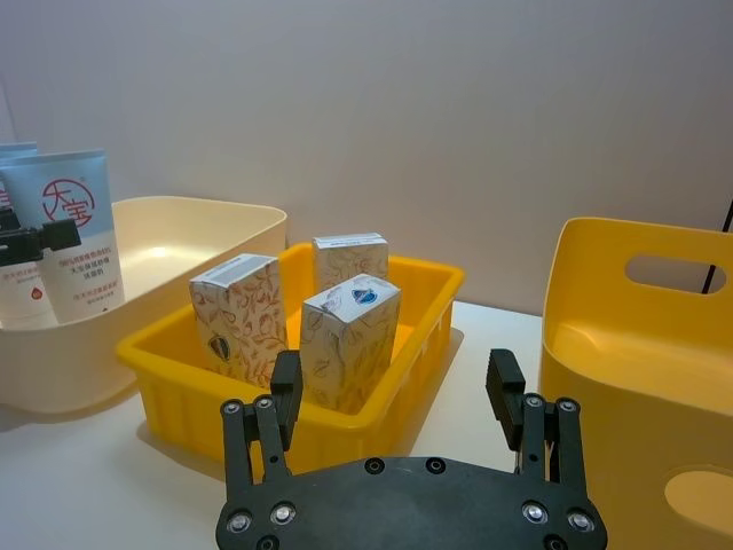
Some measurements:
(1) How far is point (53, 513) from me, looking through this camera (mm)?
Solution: 257 millimeters
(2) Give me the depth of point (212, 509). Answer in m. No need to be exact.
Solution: 0.26 meters
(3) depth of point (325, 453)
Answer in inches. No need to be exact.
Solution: 9 inches
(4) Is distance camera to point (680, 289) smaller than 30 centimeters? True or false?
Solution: false
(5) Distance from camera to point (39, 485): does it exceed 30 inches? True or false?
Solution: false
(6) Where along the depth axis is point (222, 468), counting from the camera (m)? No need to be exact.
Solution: 0.29 meters
